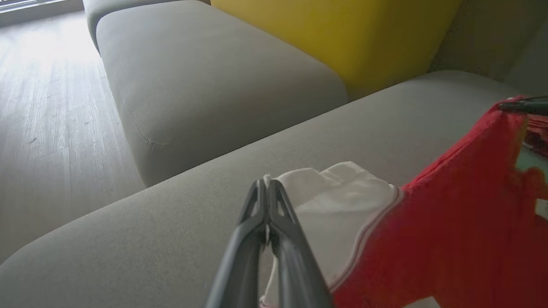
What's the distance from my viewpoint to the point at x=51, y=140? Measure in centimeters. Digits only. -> 99.5
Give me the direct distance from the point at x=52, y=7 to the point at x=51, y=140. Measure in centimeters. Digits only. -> 257.8
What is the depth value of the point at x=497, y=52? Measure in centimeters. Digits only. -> 61.3
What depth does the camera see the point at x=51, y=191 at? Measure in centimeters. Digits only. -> 79.8
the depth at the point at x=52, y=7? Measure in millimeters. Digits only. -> 2412
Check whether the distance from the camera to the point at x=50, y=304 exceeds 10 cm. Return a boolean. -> true
